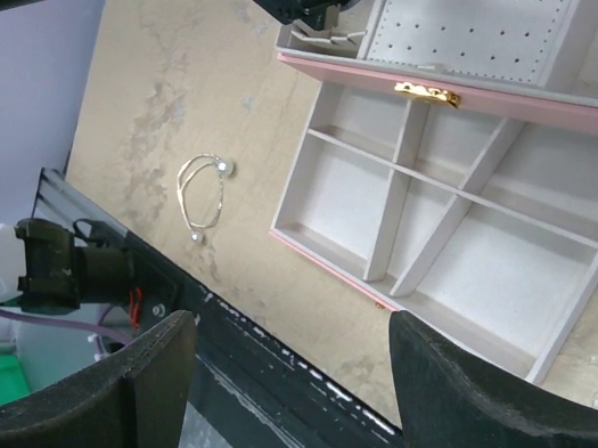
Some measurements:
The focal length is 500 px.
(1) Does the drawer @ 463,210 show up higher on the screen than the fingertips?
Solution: Yes.
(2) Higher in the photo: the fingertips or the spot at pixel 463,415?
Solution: The fingertips are higher in the photo.
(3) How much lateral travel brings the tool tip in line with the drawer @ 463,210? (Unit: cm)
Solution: It comes to 10.5 centimetres right.
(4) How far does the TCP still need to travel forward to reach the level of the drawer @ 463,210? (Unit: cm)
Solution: About 14.0 centimetres along the axis.
